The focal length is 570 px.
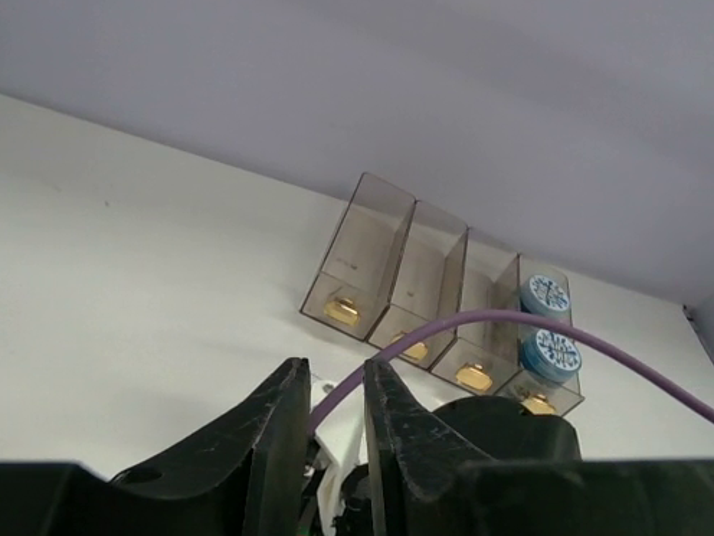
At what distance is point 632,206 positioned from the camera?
848 millimetres

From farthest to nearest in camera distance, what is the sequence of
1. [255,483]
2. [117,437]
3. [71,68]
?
[71,68]
[117,437]
[255,483]

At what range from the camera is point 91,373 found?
460 mm

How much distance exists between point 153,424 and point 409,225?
0.405 meters

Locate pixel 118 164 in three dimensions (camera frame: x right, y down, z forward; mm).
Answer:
(-272, -117, 650)

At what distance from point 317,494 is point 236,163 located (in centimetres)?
54.7

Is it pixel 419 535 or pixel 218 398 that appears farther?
pixel 218 398

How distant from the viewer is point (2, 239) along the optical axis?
0.516 meters

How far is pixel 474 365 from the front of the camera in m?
0.598

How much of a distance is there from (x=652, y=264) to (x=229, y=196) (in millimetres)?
696

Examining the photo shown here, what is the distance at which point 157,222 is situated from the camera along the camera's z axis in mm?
612

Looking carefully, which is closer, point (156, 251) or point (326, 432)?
point (326, 432)

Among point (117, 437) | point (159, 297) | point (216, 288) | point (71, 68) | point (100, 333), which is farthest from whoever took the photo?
point (71, 68)

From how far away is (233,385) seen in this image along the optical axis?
0.509m

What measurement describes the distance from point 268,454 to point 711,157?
892 mm

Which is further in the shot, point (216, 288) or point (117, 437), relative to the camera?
point (216, 288)

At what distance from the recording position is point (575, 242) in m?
0.889

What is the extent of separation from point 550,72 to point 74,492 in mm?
748

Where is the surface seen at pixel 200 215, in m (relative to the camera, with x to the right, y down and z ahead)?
(-0.178, -0.059, 0.648)

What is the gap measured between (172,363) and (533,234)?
59.1 centimetres

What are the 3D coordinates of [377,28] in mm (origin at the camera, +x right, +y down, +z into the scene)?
(23, -267, 646)

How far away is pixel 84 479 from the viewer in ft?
0.127

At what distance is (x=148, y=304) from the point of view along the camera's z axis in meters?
0.533
